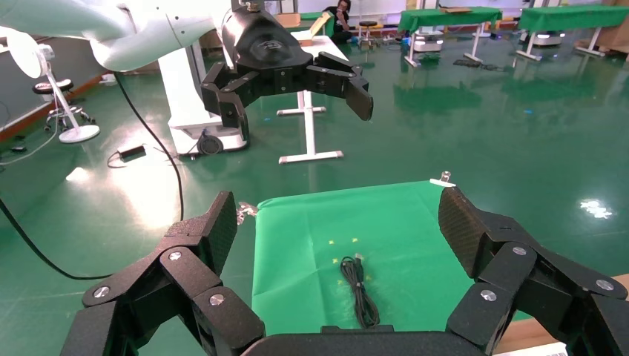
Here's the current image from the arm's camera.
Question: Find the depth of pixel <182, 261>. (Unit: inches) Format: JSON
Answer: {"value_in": 4}

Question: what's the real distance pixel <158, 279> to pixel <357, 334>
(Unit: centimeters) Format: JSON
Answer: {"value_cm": 6}

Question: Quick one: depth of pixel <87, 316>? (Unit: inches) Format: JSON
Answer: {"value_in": 3}

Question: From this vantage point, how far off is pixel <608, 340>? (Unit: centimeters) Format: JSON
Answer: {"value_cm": 8}

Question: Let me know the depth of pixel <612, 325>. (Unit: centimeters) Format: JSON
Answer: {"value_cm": 8}

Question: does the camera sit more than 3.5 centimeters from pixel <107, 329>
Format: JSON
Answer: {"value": true}

